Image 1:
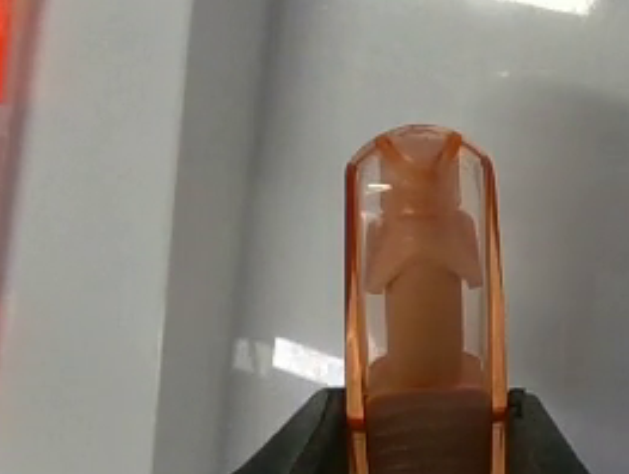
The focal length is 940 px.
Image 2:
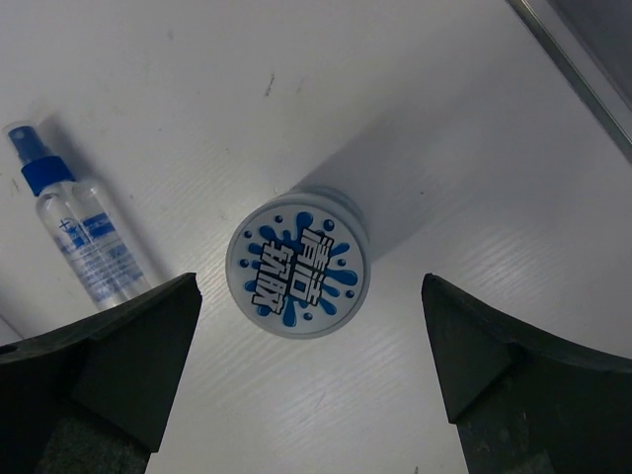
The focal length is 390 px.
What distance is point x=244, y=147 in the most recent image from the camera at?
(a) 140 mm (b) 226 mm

(b) 226 mm

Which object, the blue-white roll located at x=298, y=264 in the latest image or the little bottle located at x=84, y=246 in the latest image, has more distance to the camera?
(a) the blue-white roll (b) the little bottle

(b) the little bottle

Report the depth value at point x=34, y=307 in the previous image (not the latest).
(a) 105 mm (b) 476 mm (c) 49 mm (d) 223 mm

(d) 223 mm

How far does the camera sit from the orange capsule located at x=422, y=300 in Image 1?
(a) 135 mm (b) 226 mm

(a) 135 mm

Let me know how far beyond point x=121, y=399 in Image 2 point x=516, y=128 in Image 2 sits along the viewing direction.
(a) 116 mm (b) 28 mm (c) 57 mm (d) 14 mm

(a) 116 mm

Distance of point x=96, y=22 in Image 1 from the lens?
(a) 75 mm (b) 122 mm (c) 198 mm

(c) 198 mm

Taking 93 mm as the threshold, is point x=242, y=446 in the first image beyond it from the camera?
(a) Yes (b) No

(a) Yes

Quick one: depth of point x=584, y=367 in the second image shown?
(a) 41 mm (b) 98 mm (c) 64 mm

(c) 64 mm

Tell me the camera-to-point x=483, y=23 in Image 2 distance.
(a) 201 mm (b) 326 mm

(a) 201 mm

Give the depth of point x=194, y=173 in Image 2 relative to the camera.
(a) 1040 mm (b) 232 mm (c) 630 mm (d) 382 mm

(b) 232 mm

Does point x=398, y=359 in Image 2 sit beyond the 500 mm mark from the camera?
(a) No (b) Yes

(a) No

